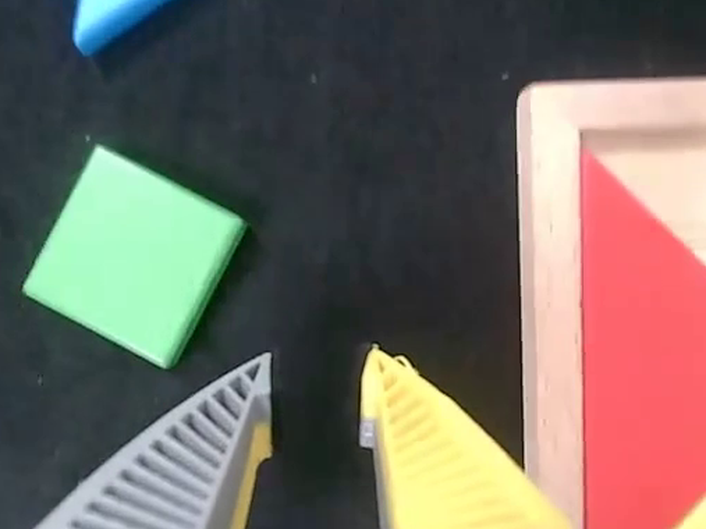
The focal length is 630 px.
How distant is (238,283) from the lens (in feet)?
0.455

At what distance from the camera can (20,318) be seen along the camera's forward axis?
135 mm

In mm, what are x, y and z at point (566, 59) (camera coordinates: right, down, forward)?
(47, -45, 145)

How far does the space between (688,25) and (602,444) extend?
9.4cm

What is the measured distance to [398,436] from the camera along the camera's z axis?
4.10 inches

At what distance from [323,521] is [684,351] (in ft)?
0.279

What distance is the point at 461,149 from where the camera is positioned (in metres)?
0.143

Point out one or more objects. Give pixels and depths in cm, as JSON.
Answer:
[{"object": "green square", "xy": [135, 256], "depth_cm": 12.8}]

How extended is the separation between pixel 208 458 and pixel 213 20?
0.311 feet

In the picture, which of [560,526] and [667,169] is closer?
[560,526]

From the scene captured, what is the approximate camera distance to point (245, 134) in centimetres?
14.0

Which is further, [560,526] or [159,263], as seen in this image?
[159,263]

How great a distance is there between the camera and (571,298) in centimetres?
13.8

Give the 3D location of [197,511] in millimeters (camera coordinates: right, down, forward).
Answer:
(-21, 34, 85)

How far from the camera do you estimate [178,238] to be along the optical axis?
0.421 feet

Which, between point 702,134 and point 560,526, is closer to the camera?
point 560,526

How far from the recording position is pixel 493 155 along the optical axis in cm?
14.4

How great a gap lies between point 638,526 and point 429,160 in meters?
0.090
